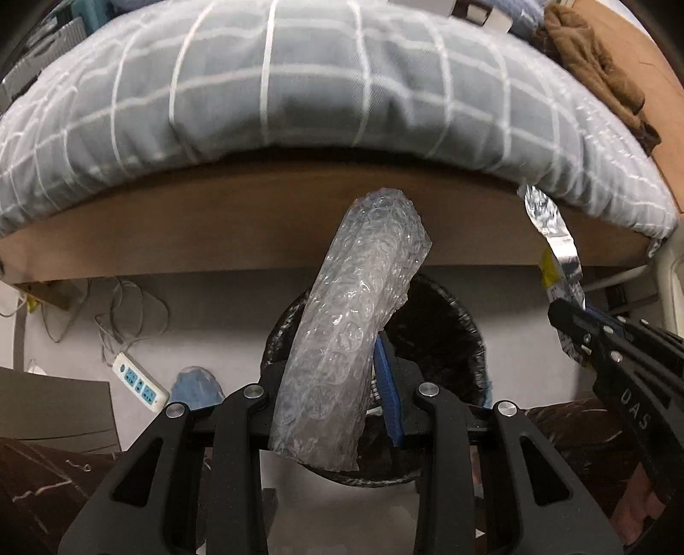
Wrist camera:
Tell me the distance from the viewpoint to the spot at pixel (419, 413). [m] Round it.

0.07 m

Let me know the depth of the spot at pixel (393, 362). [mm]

90 mm

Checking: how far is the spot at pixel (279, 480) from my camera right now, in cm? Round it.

42 cm

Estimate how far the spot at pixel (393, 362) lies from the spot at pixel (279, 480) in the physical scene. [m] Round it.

0.53 m

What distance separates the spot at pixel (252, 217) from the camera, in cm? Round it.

21 cm

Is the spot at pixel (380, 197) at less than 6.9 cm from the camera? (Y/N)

N

